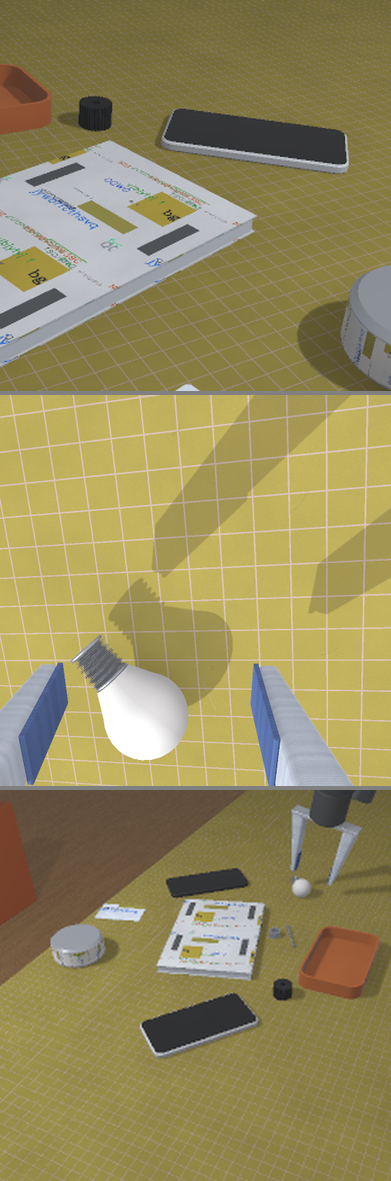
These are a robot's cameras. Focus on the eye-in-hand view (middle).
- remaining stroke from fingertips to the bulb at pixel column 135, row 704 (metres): 0.005
